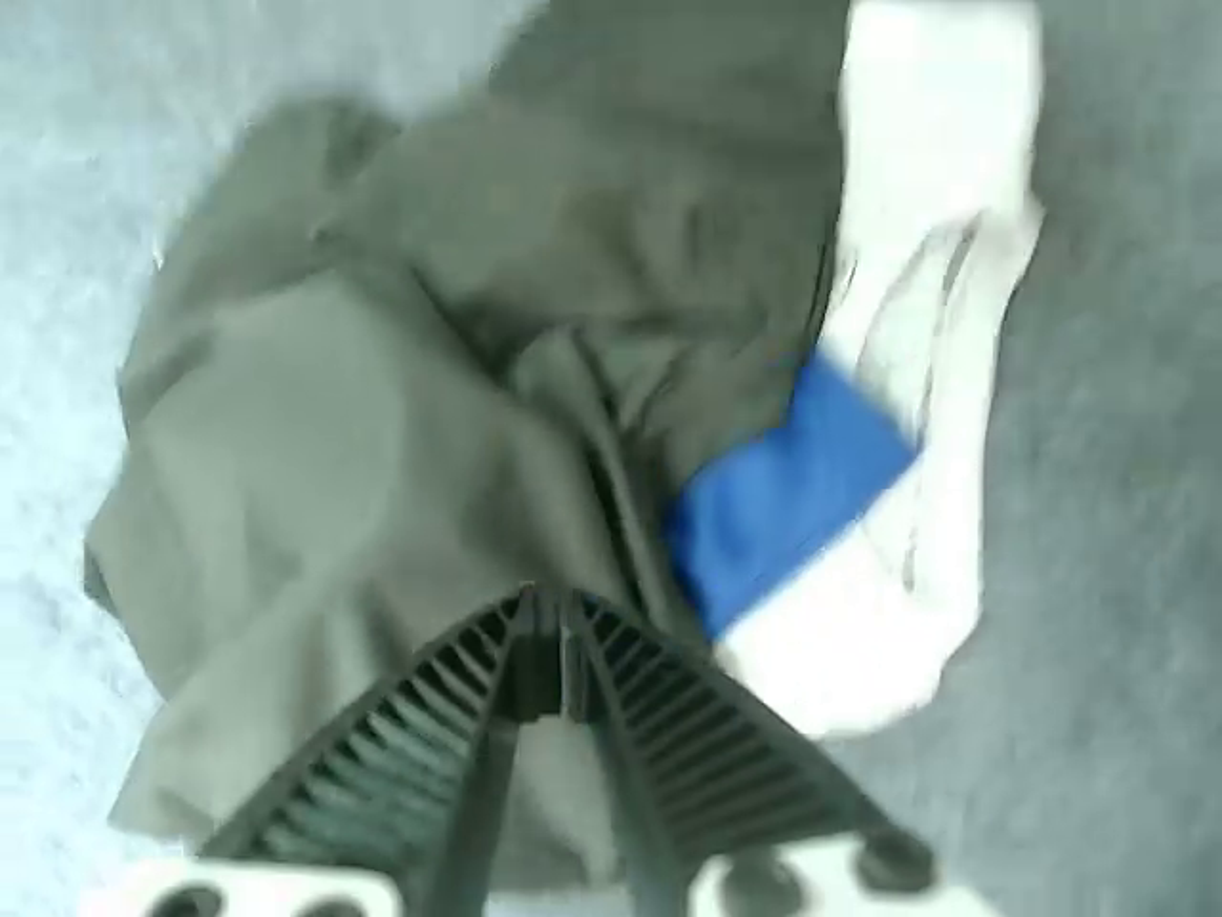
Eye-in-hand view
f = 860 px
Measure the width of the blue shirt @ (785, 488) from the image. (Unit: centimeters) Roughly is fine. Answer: 4 cm
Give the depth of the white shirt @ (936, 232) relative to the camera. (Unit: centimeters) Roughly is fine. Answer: 25 cm
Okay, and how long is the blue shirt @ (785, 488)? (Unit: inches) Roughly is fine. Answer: 3 in
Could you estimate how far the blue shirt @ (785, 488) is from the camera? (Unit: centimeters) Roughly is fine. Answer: 26 cm
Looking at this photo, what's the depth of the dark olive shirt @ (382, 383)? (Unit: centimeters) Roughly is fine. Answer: 23 cm
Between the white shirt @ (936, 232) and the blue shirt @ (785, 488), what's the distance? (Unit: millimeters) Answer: 87 mm
